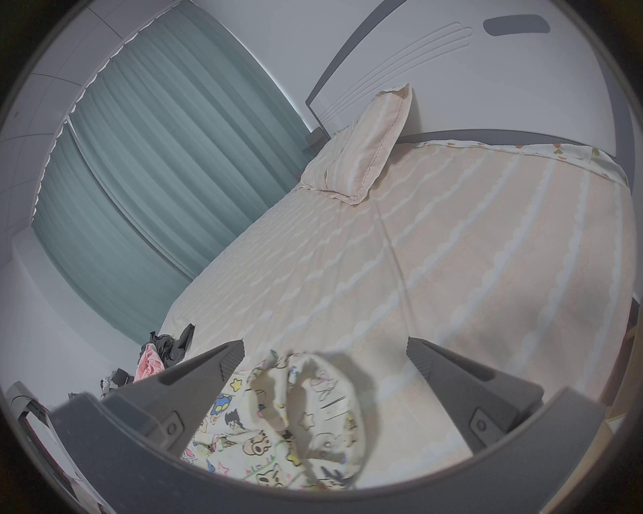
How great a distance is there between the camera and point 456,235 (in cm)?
20.8

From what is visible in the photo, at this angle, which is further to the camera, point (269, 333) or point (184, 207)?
point (184, 207)

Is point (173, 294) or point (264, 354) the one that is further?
point (173, 294)

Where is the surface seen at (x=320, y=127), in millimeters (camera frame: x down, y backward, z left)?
(-983, -1124, 2)

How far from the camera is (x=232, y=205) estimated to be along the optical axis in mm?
1377

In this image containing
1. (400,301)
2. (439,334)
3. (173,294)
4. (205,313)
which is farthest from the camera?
(173,294)

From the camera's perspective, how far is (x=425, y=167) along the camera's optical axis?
14.49 inches

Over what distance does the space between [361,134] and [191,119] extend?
1464 millimetres

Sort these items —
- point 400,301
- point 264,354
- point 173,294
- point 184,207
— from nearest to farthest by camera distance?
point 400,301 < point 264,354 < point 184,207 < point 173,294

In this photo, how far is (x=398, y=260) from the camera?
0.244m

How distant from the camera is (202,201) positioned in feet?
4.156

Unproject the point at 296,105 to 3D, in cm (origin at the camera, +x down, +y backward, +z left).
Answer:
(-128.0, -116.1, 20.8)

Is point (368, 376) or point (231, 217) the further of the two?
point (231, 217)

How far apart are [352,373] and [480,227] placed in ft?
0.836

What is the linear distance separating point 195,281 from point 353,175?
56.06 inches

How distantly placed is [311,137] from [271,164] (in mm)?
417

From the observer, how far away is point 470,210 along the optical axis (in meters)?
0.214

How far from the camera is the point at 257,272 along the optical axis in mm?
517

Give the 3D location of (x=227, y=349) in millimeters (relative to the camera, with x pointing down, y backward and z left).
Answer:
(46, -74, 47)

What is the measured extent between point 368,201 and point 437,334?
1.129 feet

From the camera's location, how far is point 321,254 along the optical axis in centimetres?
37.1

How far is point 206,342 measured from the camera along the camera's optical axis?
1.353 ft

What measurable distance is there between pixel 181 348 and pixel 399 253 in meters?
0.695
